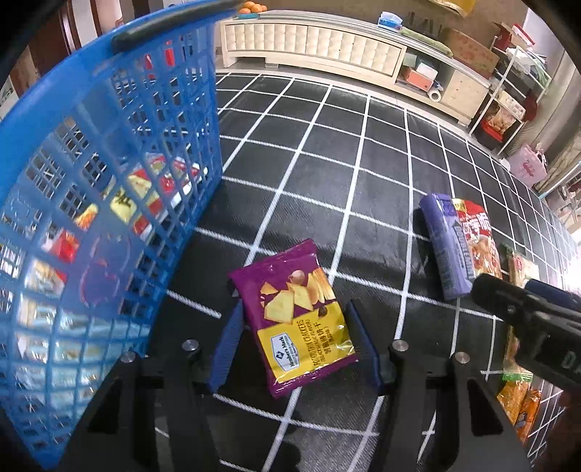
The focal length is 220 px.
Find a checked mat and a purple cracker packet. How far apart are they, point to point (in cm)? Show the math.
Checked mat: at (381, 153), depth ≈ 18.0 cm
Purple cracker packet: at (294, 320), depth ≈ 10.3 cm
Offset across the image ≈ 14.3 cm
Depth offset = 18.0 - 10.3 = 7.7 cm
Distance = sqrt(offset across the image^2 + depth offset^2) = sqrt(14.3^2 + 7.7^2) = 16.2 cm
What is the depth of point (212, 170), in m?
0.14
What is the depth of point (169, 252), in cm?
11.6
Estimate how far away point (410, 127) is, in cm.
20.7
